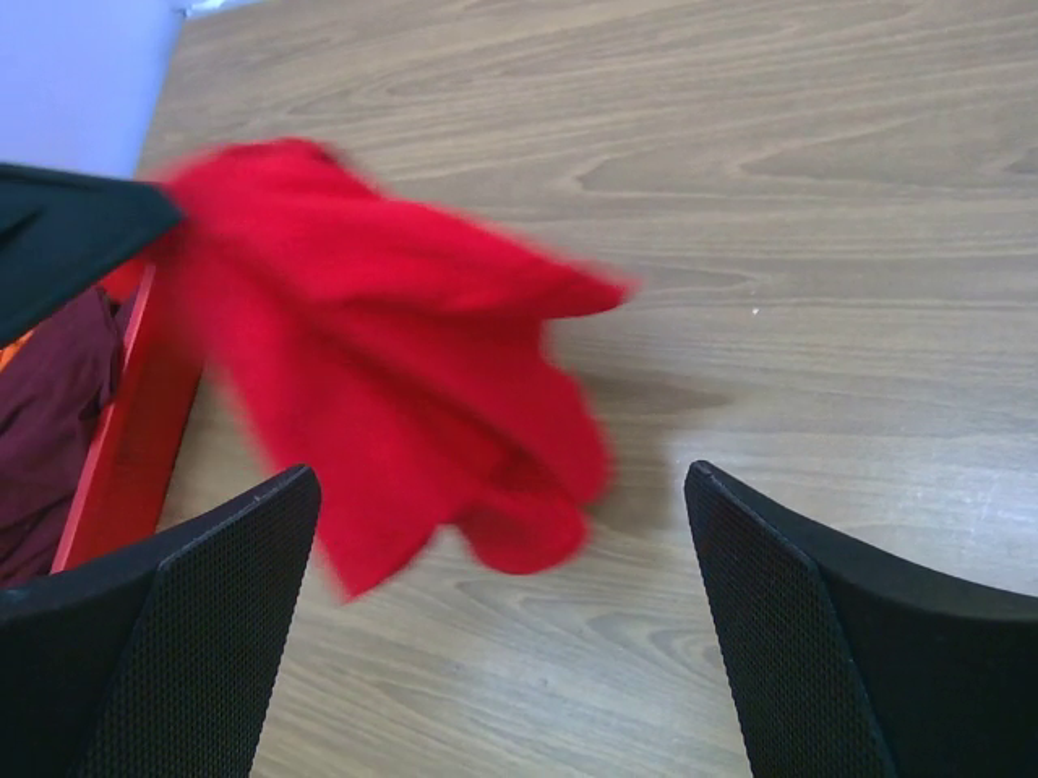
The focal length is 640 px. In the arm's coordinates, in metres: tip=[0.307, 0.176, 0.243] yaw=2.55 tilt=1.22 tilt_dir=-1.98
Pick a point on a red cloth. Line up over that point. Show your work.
Red cloth: at (373, 324)
Where the gripper would land: (702, 538)
Offset right in the picture ~ -0.067 m
Offset up in the picture ~ 0.064 m
Picture right, in the arm's axes = (cos(yaw), sin(yaw)) = (cos(2.55), sin(2.55)) = (-0.830, 0.558)
Picture up, in the arm's axes = (-sin(yaw), cos(yaw)) = (-0.558, -0.830)
Move = offset right * picture right + offset up * picture up = -0.067 * (-0.830, 0.558) + 0.064 * (-0.558, -0.830) = (0.020, -0.091) m
Goal = tip + move = (0.307, 0.176) + (0.020, -0.091) = (0.327, 0.085) m
Length of the move = sqrt(0.020**2 + (-0.091)**2) = 0.093 m
Lined up to begin with (within 0.02 m)? 0.093 >= 0.02, so no
